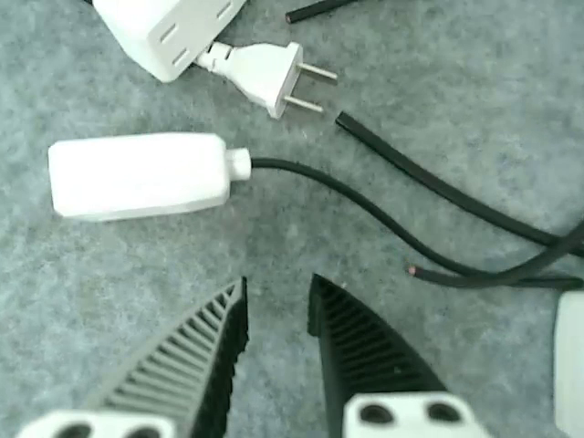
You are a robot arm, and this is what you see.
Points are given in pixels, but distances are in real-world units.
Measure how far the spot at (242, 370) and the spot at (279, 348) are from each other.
1.5 cm

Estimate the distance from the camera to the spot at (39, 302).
14.2 cm

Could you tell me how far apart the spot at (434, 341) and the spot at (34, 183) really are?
15.3 cm

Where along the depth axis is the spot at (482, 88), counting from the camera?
16.1 cm

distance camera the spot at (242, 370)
14.4 cm

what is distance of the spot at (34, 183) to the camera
14.6 cm

